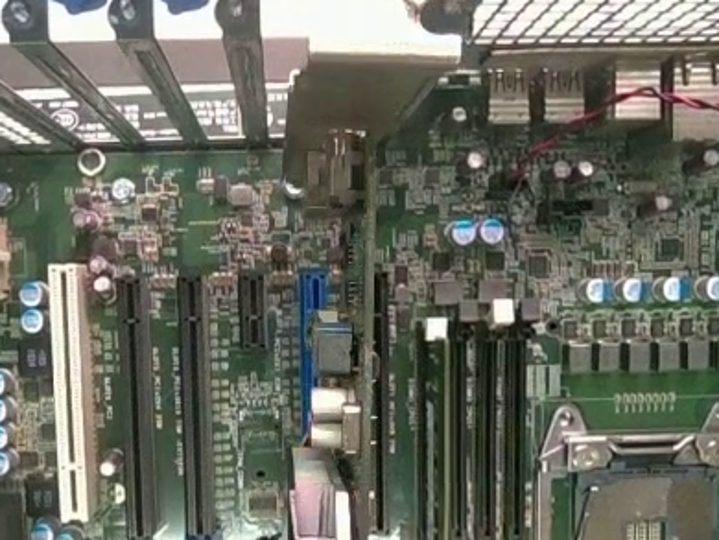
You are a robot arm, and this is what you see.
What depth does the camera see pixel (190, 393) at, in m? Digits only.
0.241
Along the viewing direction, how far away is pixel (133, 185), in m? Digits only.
0.244
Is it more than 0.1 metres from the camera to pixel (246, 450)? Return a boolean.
true
